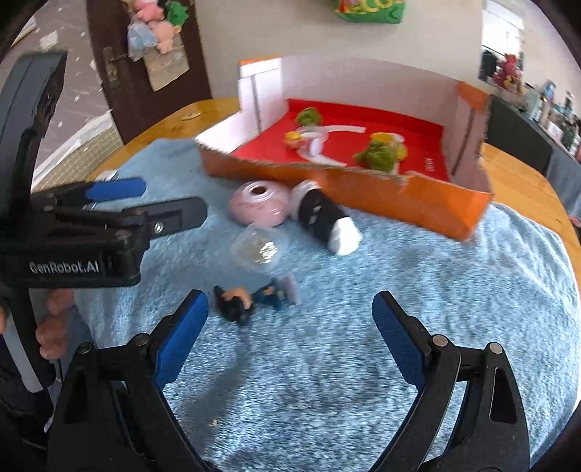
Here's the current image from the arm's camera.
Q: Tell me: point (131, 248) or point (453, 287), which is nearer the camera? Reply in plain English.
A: Point (131, 248).
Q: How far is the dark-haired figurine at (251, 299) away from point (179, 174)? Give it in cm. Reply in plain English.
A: approx 20.2 centimeters
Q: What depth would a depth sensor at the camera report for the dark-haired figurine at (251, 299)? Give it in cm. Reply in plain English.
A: It's about 13.6 centimeters away.
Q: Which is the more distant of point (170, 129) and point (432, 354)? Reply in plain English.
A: Point (170, 129), I'd say.
